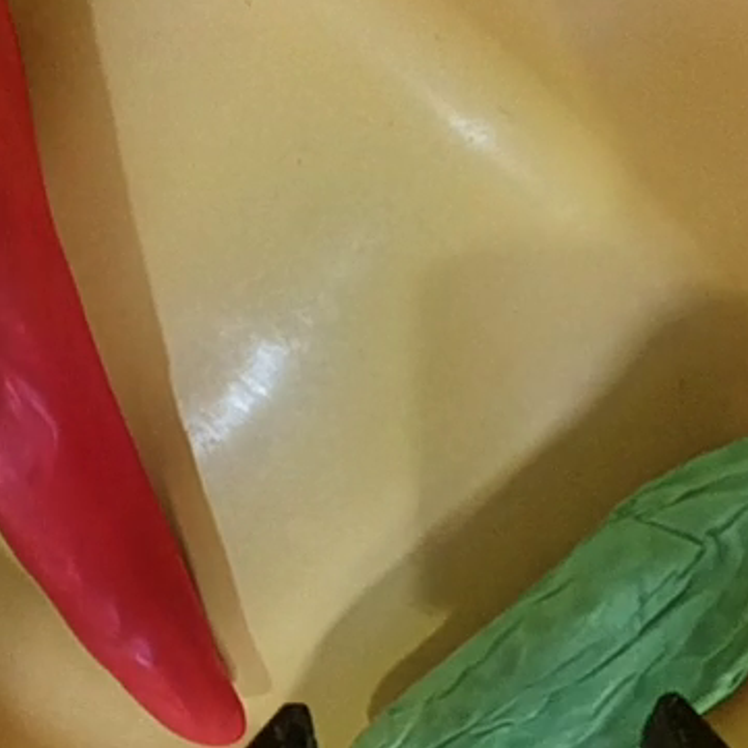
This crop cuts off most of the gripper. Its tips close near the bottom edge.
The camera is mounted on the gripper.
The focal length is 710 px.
Approach-axis distance from fingertips to the yellow tub at (492, 183), please. Report lengths in centimetres. Answer: 6.3 centimeters
To have my jaws aim straight at the yellow tub at (492, 183), which way in my camera view: up or down? Answer: up
